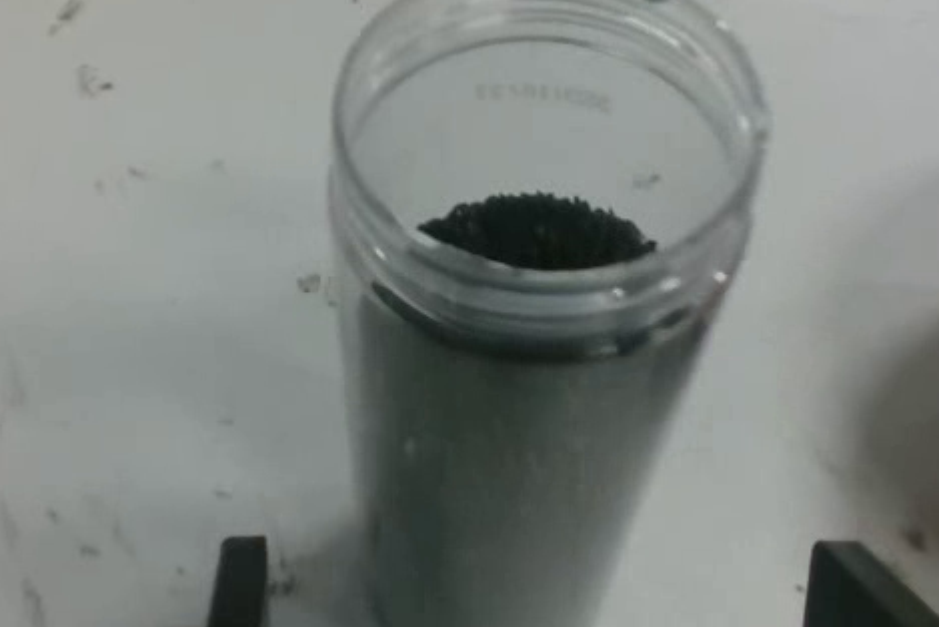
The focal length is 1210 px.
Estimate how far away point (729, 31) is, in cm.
40.9
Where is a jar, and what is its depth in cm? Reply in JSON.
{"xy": [513, 391], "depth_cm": 18.6}
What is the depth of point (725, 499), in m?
0.325
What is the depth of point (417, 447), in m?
0.214
